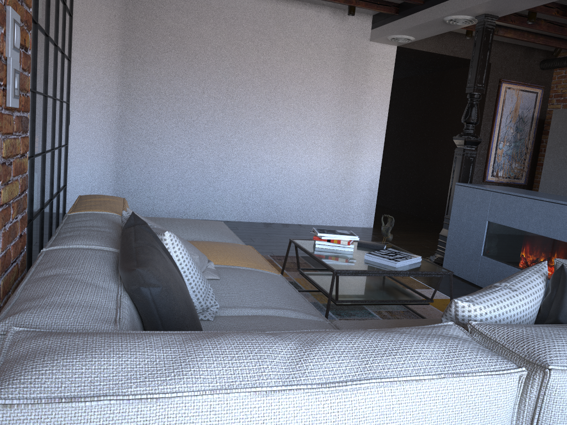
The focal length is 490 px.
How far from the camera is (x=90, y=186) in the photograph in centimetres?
557

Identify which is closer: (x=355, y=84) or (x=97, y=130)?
(x=97, y=130)

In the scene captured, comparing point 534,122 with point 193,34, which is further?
point 534,122

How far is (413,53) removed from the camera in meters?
6.75

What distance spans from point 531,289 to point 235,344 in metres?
0.98

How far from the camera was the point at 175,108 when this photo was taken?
5698 mm

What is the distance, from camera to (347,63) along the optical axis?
6229 millimetres

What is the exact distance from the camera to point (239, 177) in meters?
6.07

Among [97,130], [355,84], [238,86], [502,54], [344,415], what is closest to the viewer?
[344,415]

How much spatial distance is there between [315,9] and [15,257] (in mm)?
5311

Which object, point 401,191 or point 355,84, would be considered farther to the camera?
point 401,191

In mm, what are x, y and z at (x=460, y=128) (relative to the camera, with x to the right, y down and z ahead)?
(2677, -1318, 7431)

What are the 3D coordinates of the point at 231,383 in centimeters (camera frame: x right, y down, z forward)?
(-9, 29, 85)

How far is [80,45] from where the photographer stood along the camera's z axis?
5.29 meters

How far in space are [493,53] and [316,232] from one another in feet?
16.9

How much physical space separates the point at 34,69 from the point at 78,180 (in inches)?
114

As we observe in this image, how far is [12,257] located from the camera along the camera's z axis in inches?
59.1

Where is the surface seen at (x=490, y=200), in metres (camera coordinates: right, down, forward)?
(1.72, -0.13, 4.07)

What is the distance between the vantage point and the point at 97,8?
17.3ft

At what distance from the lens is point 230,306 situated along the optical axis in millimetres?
1890

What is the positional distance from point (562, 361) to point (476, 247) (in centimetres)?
331

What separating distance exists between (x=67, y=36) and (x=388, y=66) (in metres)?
3.94

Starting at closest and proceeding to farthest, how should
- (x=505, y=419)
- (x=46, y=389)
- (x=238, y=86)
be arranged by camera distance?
(x=46, y=389) < (x=505, y=419) < (x=238, y=86)
